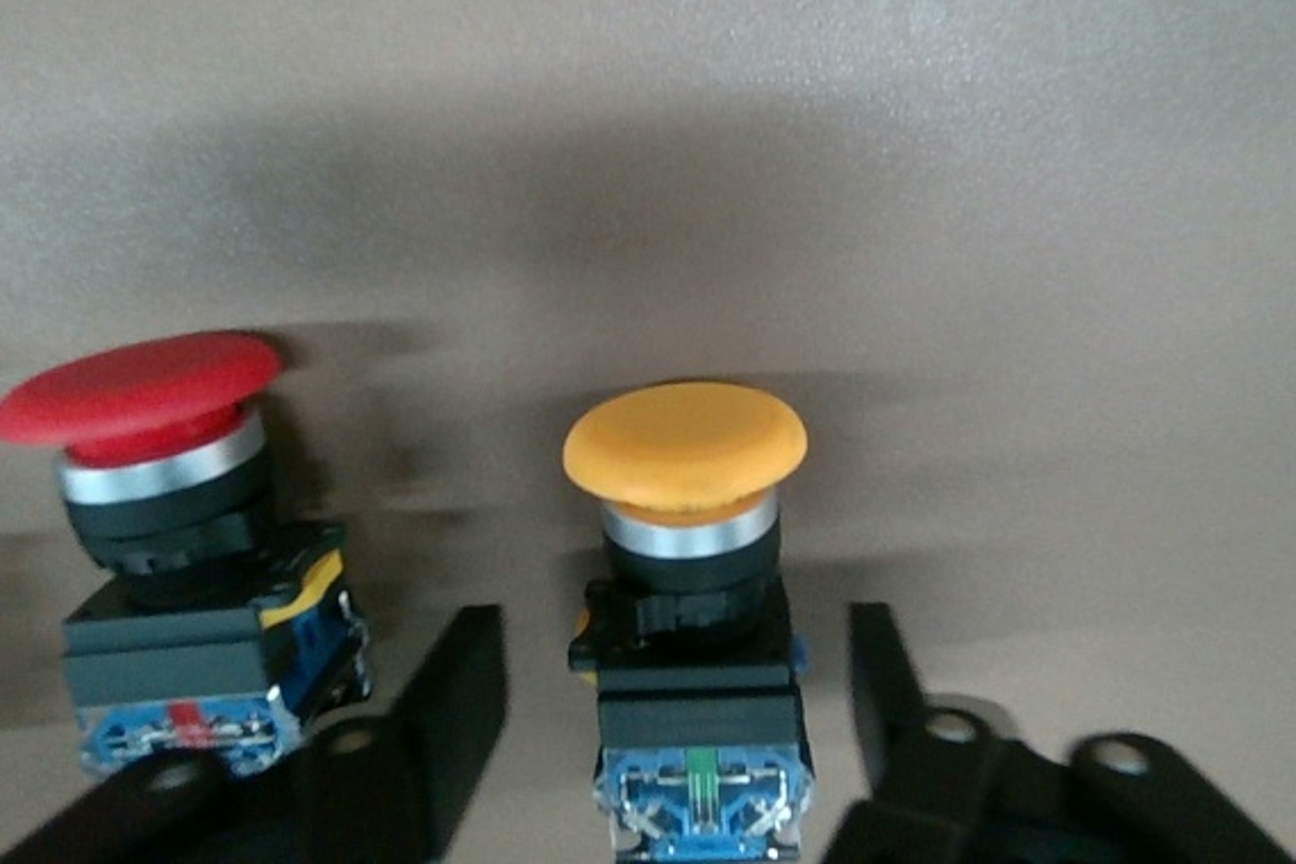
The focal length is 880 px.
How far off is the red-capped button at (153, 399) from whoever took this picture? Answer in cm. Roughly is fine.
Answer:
about 13 cm
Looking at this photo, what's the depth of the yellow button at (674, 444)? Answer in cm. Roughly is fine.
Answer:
about 14 cm
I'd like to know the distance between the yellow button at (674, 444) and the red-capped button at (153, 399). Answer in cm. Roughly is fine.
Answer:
about 8 cm
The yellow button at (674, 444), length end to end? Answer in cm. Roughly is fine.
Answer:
about 4 cm
